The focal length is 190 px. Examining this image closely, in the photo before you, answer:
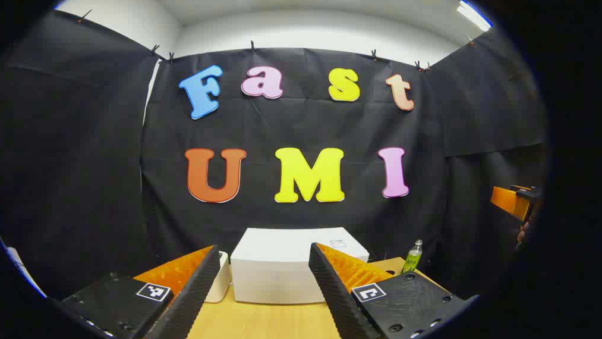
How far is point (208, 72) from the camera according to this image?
0.854 m

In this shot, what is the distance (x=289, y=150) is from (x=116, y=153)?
85.1 centimetres

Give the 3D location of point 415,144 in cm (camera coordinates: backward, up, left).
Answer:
(-89.7, 14.2, -63.0)

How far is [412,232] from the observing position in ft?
2.832

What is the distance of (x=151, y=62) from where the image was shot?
66.9cm

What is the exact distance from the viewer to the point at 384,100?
36.96 inches

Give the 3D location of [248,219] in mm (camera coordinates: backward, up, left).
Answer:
(-846, -273, 240)

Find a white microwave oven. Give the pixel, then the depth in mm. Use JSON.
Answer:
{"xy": [281, 269], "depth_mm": 444}

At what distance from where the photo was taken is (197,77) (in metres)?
0.841

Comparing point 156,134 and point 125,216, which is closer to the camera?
point 125,216

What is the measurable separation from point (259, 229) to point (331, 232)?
0.290 metres

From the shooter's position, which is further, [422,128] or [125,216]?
[422,128]

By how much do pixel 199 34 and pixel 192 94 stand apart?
2.110 feet

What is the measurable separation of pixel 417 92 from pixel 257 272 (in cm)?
127.9

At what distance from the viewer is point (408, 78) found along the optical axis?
0.936 m

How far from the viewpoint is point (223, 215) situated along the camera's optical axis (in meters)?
0.827

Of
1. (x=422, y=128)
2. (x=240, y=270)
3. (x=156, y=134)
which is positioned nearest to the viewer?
(x=240, y=270)

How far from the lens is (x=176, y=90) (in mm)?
821
